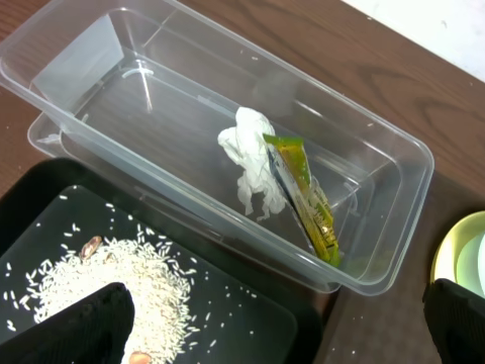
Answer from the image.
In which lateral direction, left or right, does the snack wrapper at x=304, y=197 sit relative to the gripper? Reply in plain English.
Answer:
Right, that's it.
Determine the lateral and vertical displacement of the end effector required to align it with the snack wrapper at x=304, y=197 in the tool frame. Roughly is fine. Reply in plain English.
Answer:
Shift 3 centimeters right and 7 centimeters down.
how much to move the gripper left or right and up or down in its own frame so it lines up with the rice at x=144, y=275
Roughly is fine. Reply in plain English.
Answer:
The sideways and vertical offset from the gripper's axis to the rice at x=144, y=275 is 11 centimeters left and 13 centimeters down.
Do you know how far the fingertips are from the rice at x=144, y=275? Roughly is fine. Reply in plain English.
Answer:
Around 23 centimeters to the rice at x=144, y=275.
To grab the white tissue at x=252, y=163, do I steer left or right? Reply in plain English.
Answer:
Left!
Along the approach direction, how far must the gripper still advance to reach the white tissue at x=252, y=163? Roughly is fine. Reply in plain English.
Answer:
Approx. 21 centimeters.
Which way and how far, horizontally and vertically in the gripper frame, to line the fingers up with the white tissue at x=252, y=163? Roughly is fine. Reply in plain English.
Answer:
Move the gripper 2 centimeters left and 5 centimeters down.
